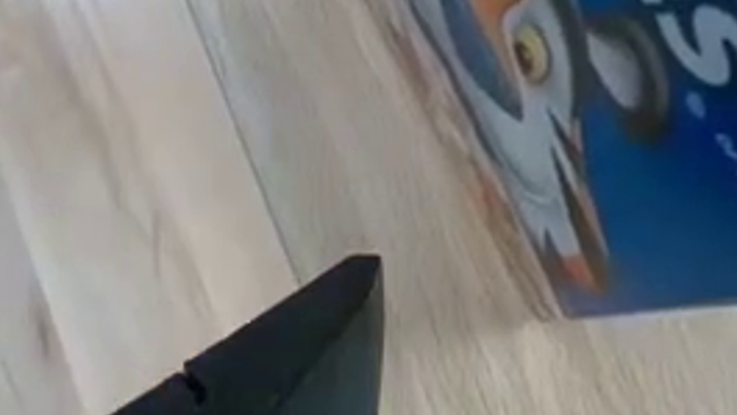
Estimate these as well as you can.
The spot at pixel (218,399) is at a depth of 7 cm.
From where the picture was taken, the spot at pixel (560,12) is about 8 cm away.
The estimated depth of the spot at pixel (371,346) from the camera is 10 cm.
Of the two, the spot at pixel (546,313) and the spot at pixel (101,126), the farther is the spot at pixel (101,126).
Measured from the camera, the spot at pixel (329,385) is 8 cm away.
